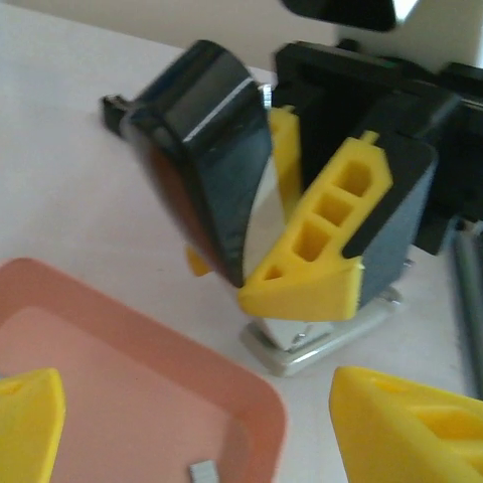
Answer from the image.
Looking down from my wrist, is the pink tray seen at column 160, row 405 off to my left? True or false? True.
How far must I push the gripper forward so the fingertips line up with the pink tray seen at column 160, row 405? Approx. 9.1 cm.
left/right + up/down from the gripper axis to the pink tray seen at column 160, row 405 Left: 1.9 cm / down: 10.7 cm.
